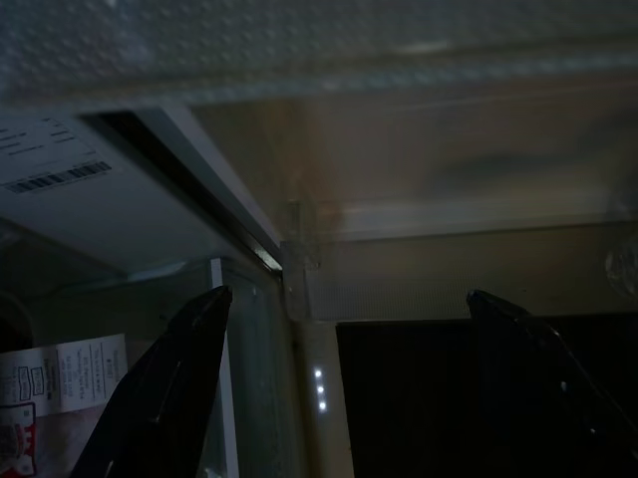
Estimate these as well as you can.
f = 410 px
Operator: Estimate the camera's range to the point at (165, 367). Measure in cm. Number only.
Robot: 7.3
Operator: What is the distance between the camera and the point at (235, 279)? Measure in cm. Number only.
Robot: 42.0
Operator: how far the point at (371, 198) from the point at (221, 168)
Measure in cm. Number only.
Robot: 17.5
Operator: Estimate the distance that separates the point at (165, 367) and the point at (220, 296). Measure in cm. Number only.
Robot: 2.9
Operator: Tell me if the point at (196, 327) is nearer to the camera than 5 cm. Reply YES or NO.
Robot: NO
Operator: depth of the point at (493, 364)
Measure in cm. Number only.
Robot: 9.2
Operator: Estimate the distance between the camera and the point at (220, 296). Measure in cm. Number only.
Robot: 10.0
Operator: Find the distance between the point at (221, 168) and the camera. Measure in cm. Number only.
Robot: 22.2
